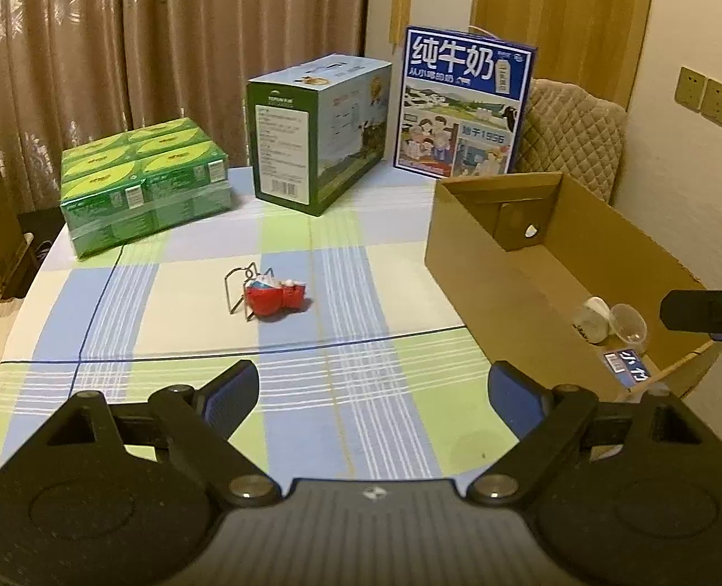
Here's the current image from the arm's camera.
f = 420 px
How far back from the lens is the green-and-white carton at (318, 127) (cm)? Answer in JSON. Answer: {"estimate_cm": 54.8}
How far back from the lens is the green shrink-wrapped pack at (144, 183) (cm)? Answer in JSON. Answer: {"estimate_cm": 52.4}
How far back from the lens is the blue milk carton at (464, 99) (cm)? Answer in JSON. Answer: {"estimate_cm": 64.8}
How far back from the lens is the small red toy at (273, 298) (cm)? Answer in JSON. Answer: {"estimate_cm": 45.8}
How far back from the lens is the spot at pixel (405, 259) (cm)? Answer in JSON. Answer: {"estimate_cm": 57.5}
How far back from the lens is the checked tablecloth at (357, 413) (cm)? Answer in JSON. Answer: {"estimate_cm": 39.0}
